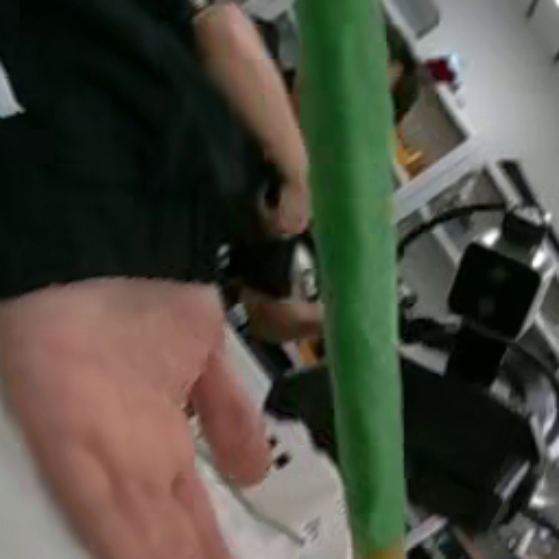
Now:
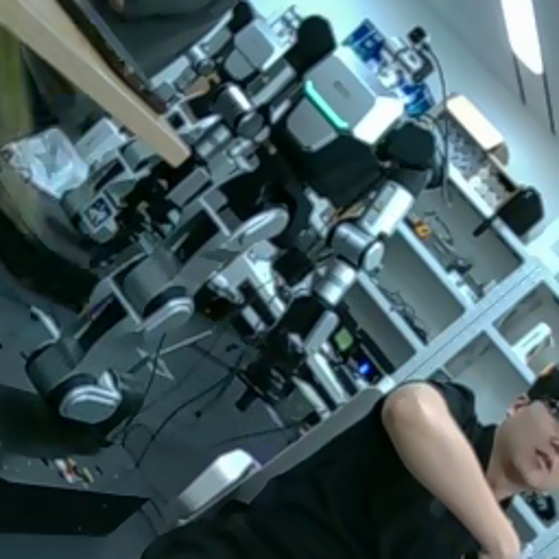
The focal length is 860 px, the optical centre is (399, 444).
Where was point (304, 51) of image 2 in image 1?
out of view
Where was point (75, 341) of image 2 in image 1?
out of view
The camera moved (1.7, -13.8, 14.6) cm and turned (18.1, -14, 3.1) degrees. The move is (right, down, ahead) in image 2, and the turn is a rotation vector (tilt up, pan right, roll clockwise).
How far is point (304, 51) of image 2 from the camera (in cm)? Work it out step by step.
Same point in image 1: out of view, so can't triangulate
Estimated depth ~ 204.3 cm
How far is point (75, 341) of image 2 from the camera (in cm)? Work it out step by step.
Same point in image 1: out of view, so can't triangulate
Estimated depth ~ 222.9 cm
